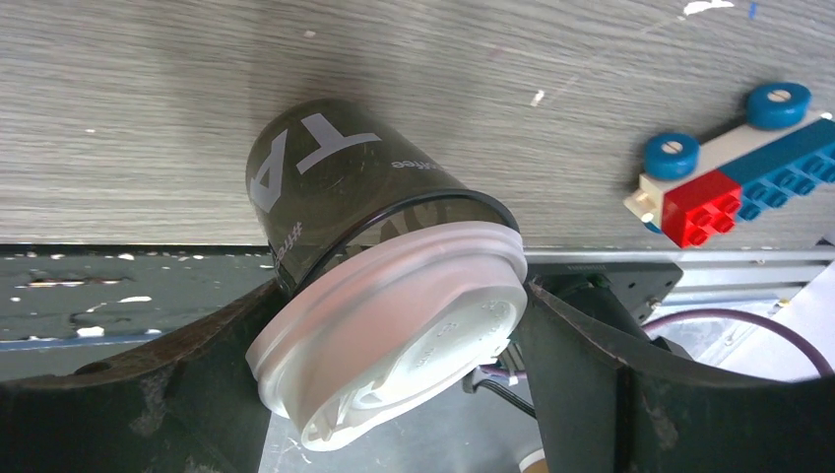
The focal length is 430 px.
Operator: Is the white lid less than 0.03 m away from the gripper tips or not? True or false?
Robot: false
